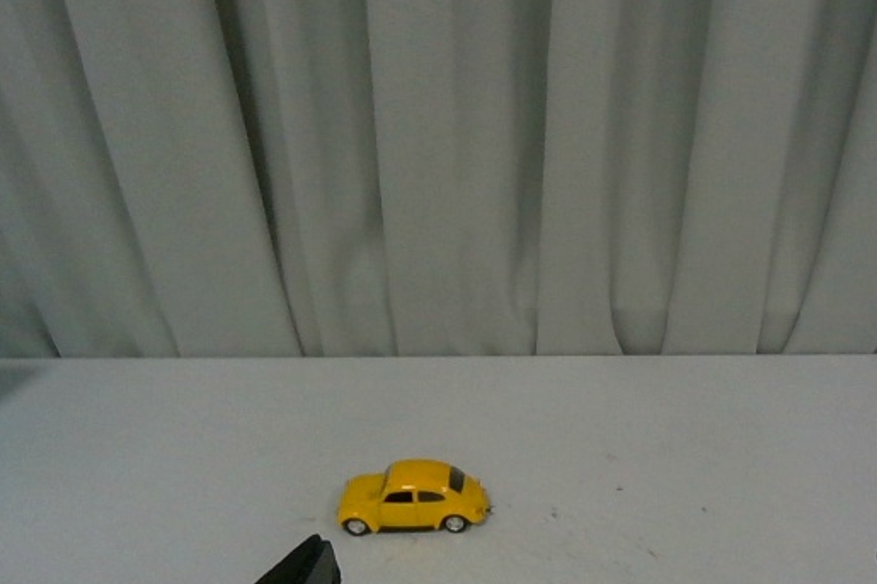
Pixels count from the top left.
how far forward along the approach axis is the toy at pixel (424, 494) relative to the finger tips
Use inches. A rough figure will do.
11 inches
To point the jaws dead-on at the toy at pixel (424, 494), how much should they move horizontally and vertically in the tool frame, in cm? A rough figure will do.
left 7 centimetres and down 21 centimetres
